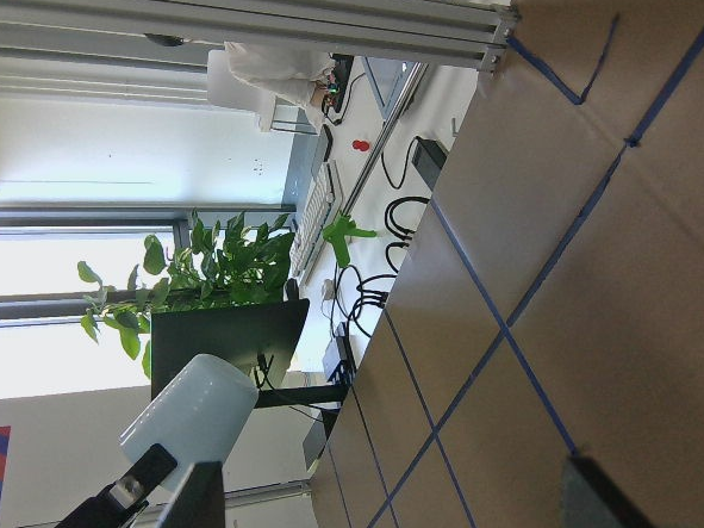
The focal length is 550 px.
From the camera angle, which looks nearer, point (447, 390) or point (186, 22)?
point (186, 22)

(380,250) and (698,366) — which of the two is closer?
(698,366)

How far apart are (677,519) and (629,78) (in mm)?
363

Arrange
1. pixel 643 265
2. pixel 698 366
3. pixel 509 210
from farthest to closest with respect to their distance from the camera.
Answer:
pixel 509 210 > pixel 643 265 > pixel 698 366

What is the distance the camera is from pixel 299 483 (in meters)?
1.46

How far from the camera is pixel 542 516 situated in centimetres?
59.2

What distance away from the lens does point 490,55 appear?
0.61 meters

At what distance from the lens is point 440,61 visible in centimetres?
59.8

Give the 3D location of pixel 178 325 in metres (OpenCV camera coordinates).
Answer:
(-0.340, 0.121, 1.081)

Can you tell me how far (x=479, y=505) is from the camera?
0.70 meters

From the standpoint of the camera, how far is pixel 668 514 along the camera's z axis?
1.468ft

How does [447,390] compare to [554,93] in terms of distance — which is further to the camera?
[447,390]

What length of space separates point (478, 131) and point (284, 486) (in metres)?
1.14

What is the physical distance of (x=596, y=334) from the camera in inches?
20.21

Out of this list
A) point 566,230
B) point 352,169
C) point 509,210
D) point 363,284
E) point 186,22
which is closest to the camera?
point 186,22

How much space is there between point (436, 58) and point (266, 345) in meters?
0.80

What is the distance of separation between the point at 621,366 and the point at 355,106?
2.930ft

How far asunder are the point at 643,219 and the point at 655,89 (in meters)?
0.10

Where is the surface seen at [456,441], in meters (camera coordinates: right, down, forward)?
(0.142, 0.240, 0.748)

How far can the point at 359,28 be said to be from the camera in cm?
54.7

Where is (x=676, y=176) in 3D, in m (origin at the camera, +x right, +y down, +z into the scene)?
(0.252, -0.068, 0.433)

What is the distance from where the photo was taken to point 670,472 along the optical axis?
0.45 meters

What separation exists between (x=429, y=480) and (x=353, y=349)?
1.591 ft
